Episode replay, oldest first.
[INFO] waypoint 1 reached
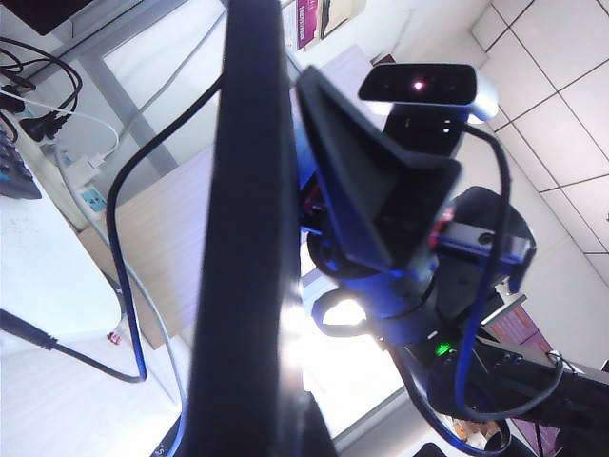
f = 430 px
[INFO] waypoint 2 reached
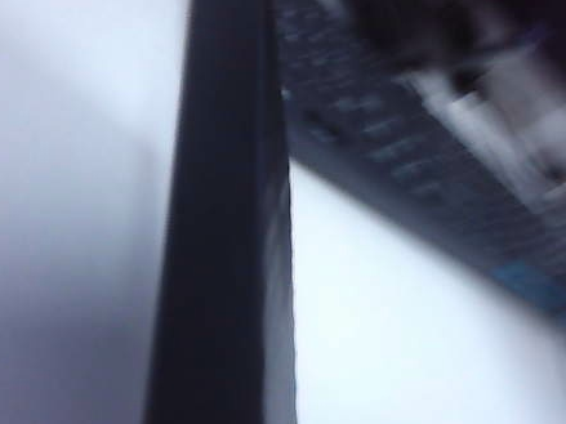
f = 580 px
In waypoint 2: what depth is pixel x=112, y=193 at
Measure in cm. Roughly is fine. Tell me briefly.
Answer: The depth of pixel x=112, y=193 is 17 cm.
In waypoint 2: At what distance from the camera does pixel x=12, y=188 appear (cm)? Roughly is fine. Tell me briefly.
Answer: The photo places pixel x=12, y=188 at a depth of 15 cm.
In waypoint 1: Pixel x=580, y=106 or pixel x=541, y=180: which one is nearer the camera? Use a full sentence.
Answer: Between pixel x=580, y=106 and pixel x=541, y=180, the lens is nearest to pixel x=580, y=106.
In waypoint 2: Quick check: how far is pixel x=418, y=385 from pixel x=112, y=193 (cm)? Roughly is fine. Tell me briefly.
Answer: distance from pixel x=418, y=385 to pixel x=112, y=193 is roughly 15 cm
